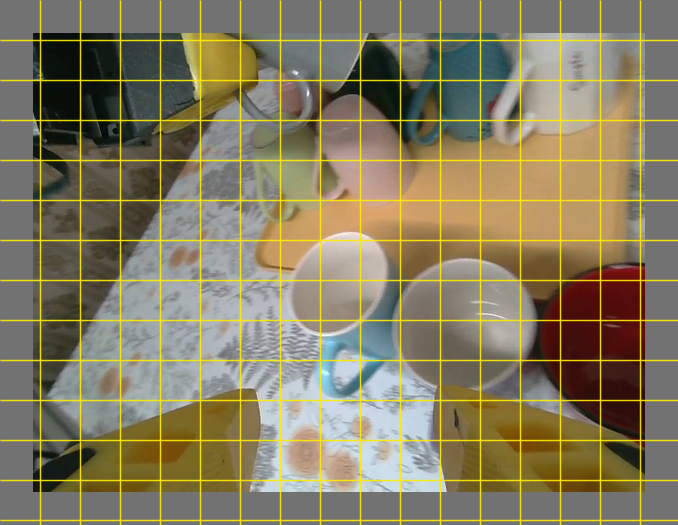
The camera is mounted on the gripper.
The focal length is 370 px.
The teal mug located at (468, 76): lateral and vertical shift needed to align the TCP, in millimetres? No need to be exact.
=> right by 118 mm; up by 82 mm
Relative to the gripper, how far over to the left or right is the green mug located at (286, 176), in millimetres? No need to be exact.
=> left by 61 mm
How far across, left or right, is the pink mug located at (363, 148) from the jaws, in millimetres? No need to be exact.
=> right by 22 mm
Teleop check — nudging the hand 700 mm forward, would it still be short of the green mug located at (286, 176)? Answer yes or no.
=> no
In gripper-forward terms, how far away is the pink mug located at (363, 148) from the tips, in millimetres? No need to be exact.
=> around 302 mm
